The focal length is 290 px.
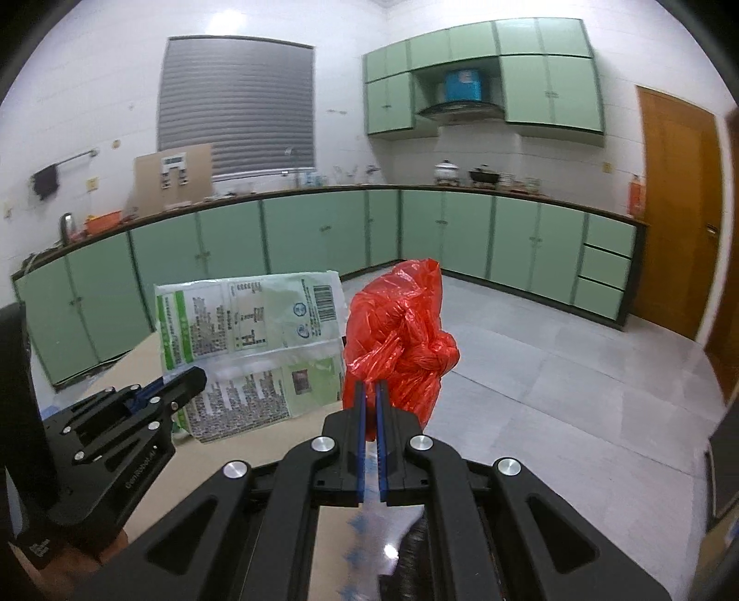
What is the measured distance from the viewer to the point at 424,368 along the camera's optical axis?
0.143 meters

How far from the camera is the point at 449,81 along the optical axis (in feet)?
6.225

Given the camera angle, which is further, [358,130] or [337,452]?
[358,130]

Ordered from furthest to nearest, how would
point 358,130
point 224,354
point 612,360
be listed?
point 358,130, point 612,360, point 224,354

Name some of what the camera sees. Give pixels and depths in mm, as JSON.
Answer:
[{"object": "crumpled red plastic bag", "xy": [396, 337], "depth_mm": 148}]

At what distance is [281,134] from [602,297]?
2847 millimetres

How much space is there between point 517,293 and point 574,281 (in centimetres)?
48.4

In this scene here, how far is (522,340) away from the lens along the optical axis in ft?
4.688

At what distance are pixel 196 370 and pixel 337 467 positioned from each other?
0.442 feet

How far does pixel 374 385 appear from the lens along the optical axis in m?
0.131

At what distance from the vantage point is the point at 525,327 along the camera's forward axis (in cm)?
155.9

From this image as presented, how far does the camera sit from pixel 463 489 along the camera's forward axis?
0.198 ft

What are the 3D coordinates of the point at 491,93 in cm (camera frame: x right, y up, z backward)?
(116.1, 211.6, -191.4)

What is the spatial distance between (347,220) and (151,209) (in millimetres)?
1497

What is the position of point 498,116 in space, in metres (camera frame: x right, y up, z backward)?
(1.128, 1.745, -1.857)

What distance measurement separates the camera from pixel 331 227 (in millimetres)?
2098

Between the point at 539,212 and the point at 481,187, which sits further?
the point at 481,187

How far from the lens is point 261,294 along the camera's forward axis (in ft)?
0.645
